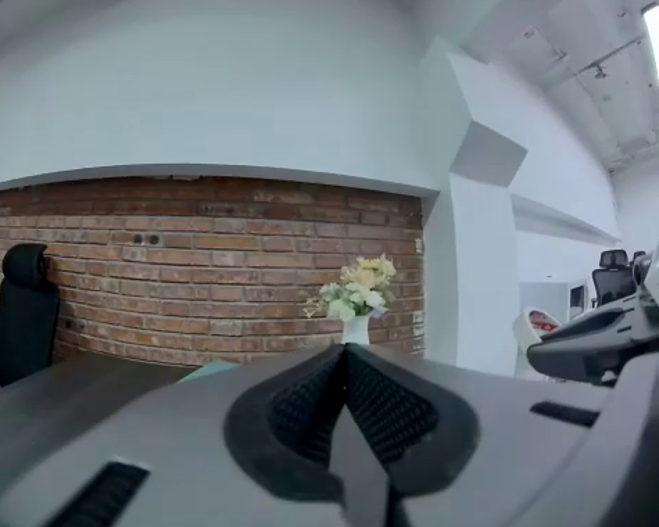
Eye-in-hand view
Input: Tell me the distance from the viewpoint to the spot at column 233, row 262. Reply in plain English.
Output: Depth: 0.687 m.
Input: camera to the spot at column 199, row 136 distance pls
Reply in plain English.
Output: 0.531 m, roughly.
Input: What's the z-distance of the spot at column 243, row 225 from the camera? Reply in plain English.
Output: Approximately 0.696 m.
Input: The spot at column 378, row 243 — depth? Reply in plain English.
Output: Depth: 0.811 m.
Input: Depth to the spot at column 294, row 76, please. Reply in plain English.
Output: It's about 0.599 m away.
Input: Which is nearer to us in this shot, the spot at column 369, row 230 or the spot at column 190, row 171? Reply in plain English.
Output: The spot at column 190, row 171 is closer.
